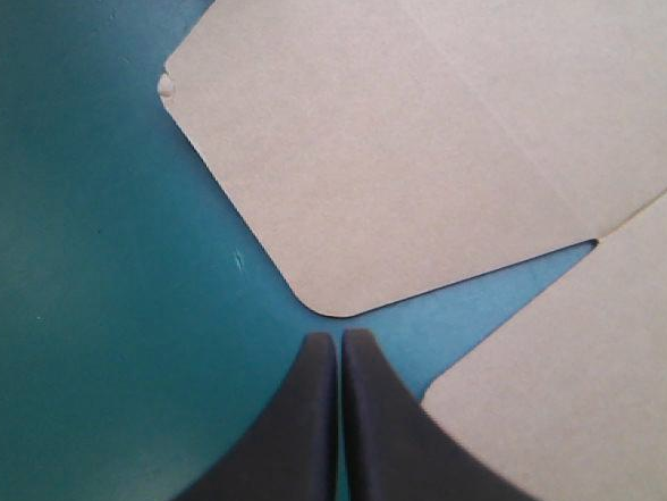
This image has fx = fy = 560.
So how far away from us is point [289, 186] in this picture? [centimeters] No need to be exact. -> 21 cm.
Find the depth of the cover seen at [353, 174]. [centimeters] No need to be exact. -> 21 cm.
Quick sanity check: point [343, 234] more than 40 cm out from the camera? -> No.
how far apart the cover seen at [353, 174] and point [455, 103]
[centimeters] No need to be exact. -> 5 cm.
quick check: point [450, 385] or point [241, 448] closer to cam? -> Point [241, 448].
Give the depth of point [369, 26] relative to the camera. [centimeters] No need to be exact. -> 23 cm.
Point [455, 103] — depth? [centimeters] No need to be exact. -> 22 cm.
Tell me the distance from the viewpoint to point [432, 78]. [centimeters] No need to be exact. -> 22 cm.
